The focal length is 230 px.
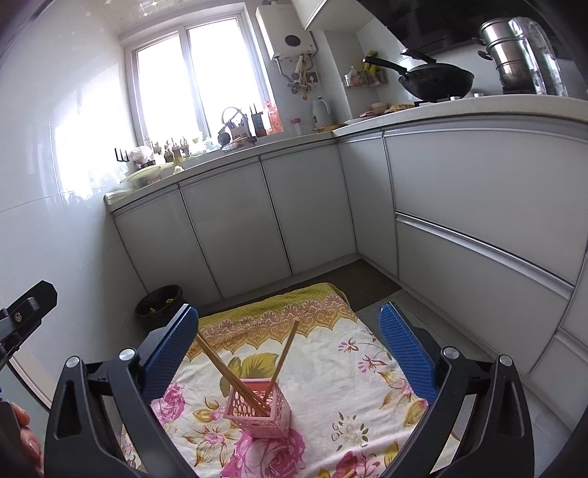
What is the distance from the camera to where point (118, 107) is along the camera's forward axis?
1.031m

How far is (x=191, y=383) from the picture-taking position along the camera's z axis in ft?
1.367

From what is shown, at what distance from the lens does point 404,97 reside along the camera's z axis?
1060 millimetres

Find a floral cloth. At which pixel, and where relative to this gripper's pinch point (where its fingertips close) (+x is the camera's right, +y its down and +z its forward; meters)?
[342, 371], offset (0.102, 0.218, 0.258)

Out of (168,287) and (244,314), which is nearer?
(244,314)

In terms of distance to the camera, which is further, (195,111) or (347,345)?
(195,111)

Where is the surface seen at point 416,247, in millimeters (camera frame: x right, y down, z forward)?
(479, 17, 766)

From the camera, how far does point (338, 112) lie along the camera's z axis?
1388mm

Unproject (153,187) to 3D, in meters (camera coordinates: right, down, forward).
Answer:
(-0.649, -0.264, 0.909)

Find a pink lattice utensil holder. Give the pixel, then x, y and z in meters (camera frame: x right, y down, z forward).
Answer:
(257, 412), at (-0.052, 0.272, 0.287)

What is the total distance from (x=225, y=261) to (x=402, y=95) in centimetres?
144.5

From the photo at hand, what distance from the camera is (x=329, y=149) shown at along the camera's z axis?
108.2cm

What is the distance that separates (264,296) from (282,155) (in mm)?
750

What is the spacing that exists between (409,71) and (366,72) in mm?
715

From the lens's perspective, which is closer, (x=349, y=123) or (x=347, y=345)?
(x=347, y=345)

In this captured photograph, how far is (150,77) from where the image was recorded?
121.4 centimetres

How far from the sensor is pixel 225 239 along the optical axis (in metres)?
1.088

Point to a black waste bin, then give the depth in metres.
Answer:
(160,300), 0.995 metres

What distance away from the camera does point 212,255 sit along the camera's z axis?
1.093 m

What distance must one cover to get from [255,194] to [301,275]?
0.518 m
